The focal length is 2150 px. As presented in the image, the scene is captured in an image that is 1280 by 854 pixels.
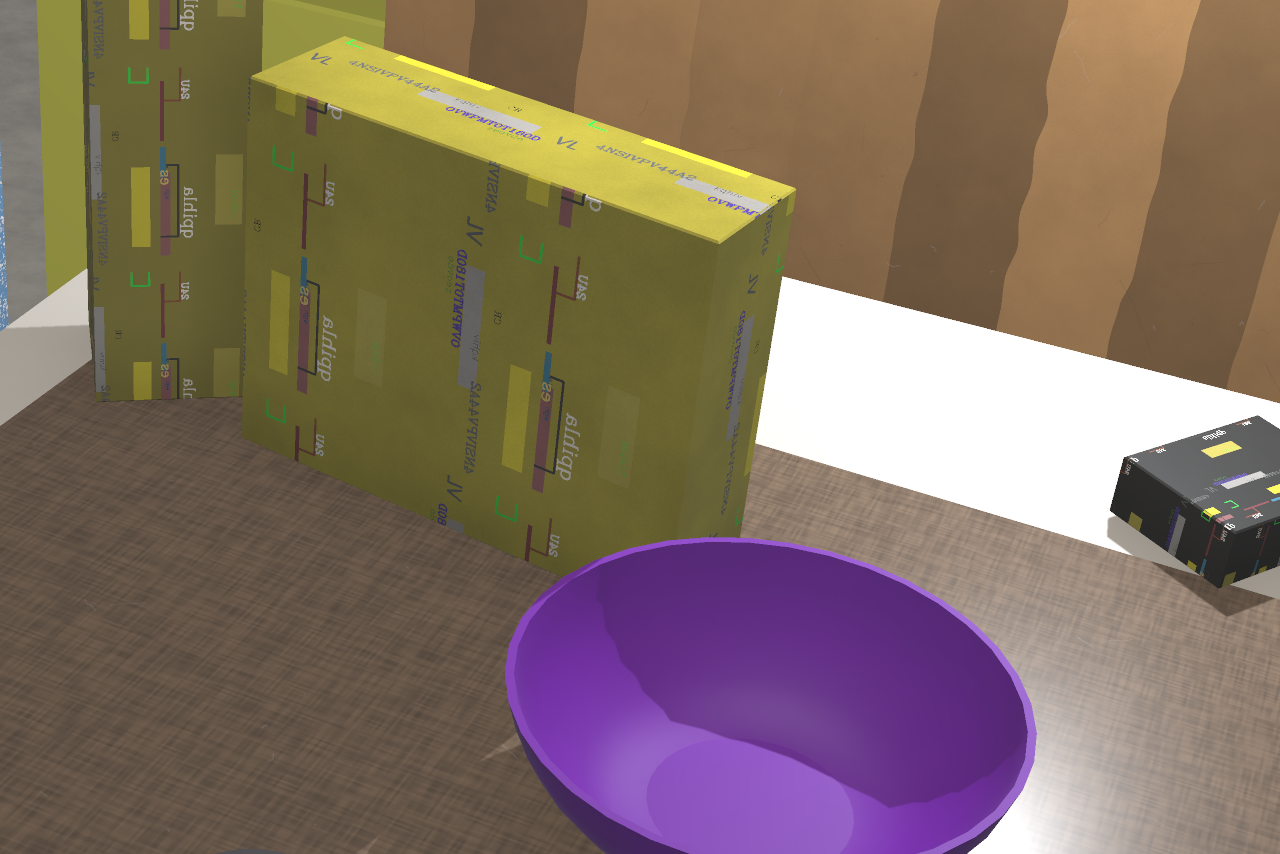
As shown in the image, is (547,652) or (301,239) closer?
(547,652)

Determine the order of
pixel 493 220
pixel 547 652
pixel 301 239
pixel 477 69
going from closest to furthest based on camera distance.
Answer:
pixel 547 652 < pixel 493 220 < pixel 301 239 < pixel 477 69

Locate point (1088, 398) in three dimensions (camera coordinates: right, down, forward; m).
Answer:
(0.216, -0.014, 1.034)

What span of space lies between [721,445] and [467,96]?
0.168m

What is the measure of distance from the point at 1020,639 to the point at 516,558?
20.3cm

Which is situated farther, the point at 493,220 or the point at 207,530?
the point at 207,530

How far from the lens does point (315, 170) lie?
83.3cm

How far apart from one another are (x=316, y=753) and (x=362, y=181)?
0.221 m

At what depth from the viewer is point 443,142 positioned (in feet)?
2.617

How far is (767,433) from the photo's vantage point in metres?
0.973

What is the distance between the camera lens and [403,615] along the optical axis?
0.822 metres

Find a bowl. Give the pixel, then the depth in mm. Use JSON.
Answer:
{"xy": [765, 705], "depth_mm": 786}

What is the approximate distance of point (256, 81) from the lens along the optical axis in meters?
0.830

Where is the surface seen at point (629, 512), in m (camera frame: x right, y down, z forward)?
(-0.004, 0.033, 0.822)

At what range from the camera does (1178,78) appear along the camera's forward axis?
1186mm

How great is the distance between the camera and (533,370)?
2.684 feet

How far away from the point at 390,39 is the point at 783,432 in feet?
1.605

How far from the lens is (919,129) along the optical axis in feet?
4.099
